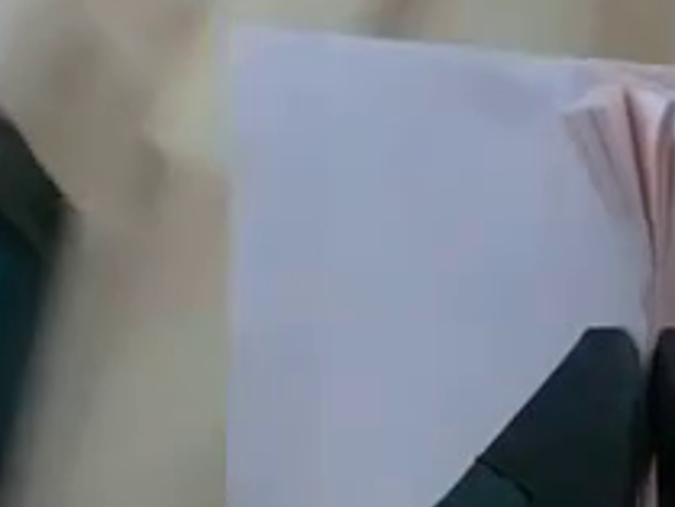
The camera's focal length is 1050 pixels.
Out of the point at (124,62) and the point at (599,127), the one further from the camera is the point at (124,62).
The Euclidean distance from the point at (201,50) to the point at (599,127) measures 25.4 cm.
The point at (560,279) has a depth from the camera of 12.1 cm.
